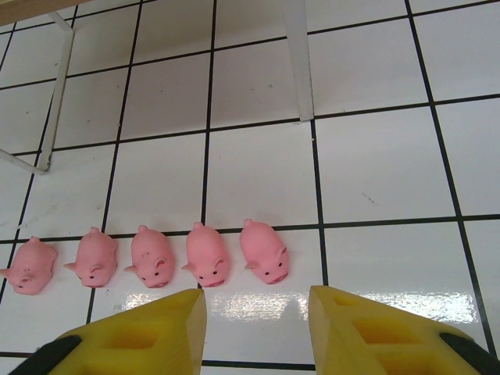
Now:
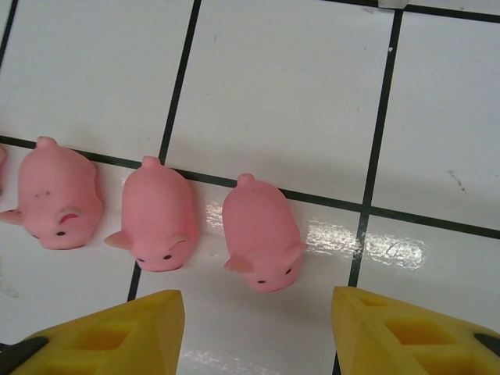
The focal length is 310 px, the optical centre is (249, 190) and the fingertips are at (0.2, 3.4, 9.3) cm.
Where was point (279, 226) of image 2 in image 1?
[269, 241]
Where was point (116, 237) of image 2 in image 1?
[186, 266]
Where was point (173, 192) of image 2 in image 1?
[212, 238]
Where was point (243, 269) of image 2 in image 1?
[255, 267]
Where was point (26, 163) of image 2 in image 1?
[135, 241]
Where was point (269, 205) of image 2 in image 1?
[262, 231]
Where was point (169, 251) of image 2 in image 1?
[215, 268]
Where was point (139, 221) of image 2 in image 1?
[197, 256]
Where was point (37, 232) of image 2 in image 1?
[144, 275]
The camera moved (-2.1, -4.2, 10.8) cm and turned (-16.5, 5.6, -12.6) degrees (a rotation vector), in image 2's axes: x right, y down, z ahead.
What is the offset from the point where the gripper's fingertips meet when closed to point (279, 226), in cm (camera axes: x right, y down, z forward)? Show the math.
Match in image 1: (269, 241)
Lens distortion: small
Corrected for the turn = (269, 241) rotated by (16.5, -5.6, 12.6) degrees = (237, 151)
Disparity in y = 151 - 226 = -75 px
Pixels from centre = 151 - 190 = -39 px
Depth = (focal length * move down - pixels from centre * move ahead) / disparity = (310 * (-4.2) - (-39) * 10.8) / (-75) = (-1302 - (-421.2)) / (-75) = -880.8 / (-75) = 11.7 cm
Right of the camera = (x - centre x) * depth / focal length = (279 - 249) * 11.7 / 310 = 1.1 cm
Down from the camera = (y - centre y) * depth / focal length = (226 - 190) * 11.7 / 310 = 1.4 cm
From the fingertips = (right, down, depth) - fingertips = (1.1, 1.4, 11.7) - (0.2, 3.4, 9.3) = (0.9, -2.0, 2.4) cm
If I closed now, would that point be between the fingertips? no
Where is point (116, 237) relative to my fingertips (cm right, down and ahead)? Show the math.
Match in image 1: (186, 266)
Lens distortion: small
Corrected for the turn = (186, 266) rotated by (16.5, -5.6, 12.6) degrees = (150, 158)
Disparity in y = 158 - 237 = -79 px
Pixels from centre = 158 - 190 = -32 px
Depth = (focal length * move down - pixels from centre * move ahead) / disparity = (310 * (-4.2) - (-32) * 10.8) / (-79) = (-1302 - (-345.6)) / (-79) = -956.4 / (-79) = 12.1 cm
Right of the camera = (x - centre x) * depth / focal length = (116 - 249) * 12.1 / 310 = -5.2 cm
Down from the camera = (y - centre y) * depth / focal length = (237 - 190) * 12.1 / 310 = 1.8 cm
From the fingertips = (right, down, depth) - fingertips = (-5.2, 1.8, 12.1) - (0.2, 3.4, 9.3) = (-5.4, -1.6, 2.8) cm
If I closed now, would that point be between the fingertips? no
